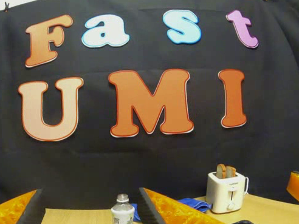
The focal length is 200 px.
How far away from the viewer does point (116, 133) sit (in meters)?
0.746

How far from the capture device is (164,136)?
77.9 centimetres

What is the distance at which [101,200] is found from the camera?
2.347 ft

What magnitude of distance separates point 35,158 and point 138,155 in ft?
1.397

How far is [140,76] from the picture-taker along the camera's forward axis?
0.807 meters

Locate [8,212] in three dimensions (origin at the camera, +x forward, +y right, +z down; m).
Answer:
(0.084, -0.083, 0.076)

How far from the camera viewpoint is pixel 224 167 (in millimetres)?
717

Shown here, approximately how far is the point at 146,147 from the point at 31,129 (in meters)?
0.488

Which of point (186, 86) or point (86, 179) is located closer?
point (86, 179)

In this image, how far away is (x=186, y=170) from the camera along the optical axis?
794 mm

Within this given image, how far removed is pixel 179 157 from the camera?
78.8 centimetres

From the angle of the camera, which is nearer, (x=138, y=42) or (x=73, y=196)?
(x=73, y=196)

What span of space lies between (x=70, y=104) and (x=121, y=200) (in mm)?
509

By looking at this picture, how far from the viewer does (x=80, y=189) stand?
2.294 ft

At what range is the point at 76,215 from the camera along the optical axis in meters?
0.639

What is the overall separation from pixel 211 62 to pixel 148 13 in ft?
1.427

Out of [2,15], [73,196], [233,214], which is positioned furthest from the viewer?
[2,15]

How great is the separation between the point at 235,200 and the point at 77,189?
62.6cm

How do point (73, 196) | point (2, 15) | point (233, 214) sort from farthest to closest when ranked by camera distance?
point (2, 15) → point (73, 196) → point (233, 214)

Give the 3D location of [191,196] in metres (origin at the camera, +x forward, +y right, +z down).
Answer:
(0.802, 0.219, 0.425)

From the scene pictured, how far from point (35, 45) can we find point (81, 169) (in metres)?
0.728

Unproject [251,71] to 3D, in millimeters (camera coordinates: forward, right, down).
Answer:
(867, 534, -213)

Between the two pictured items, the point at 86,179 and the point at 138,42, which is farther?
the point at 138,42
